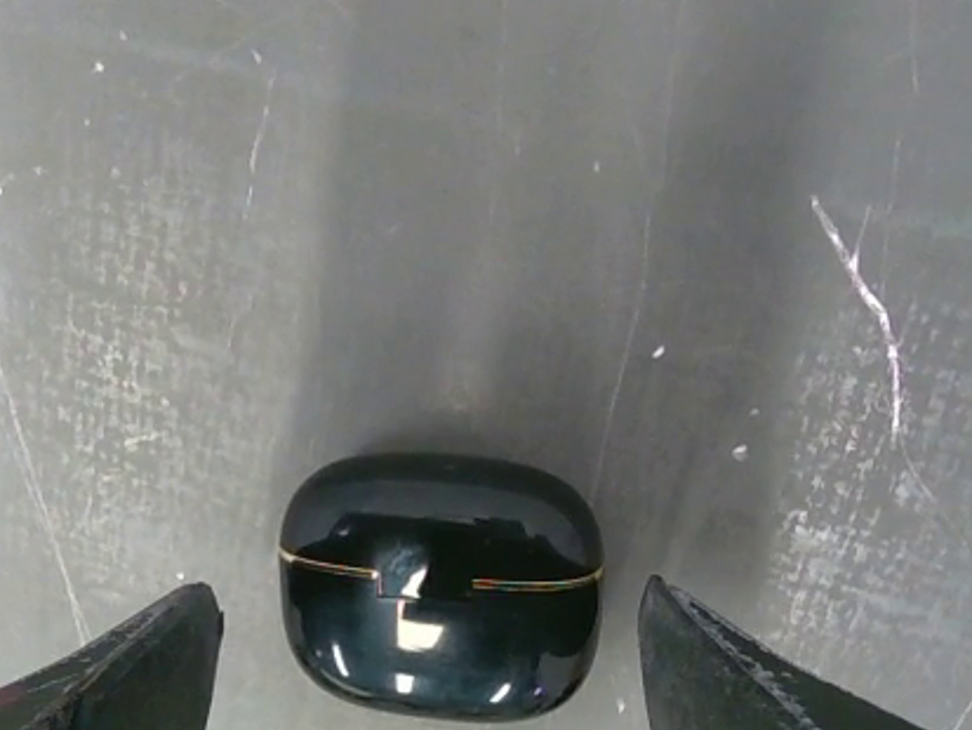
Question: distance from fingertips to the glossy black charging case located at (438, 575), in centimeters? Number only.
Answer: 0.6

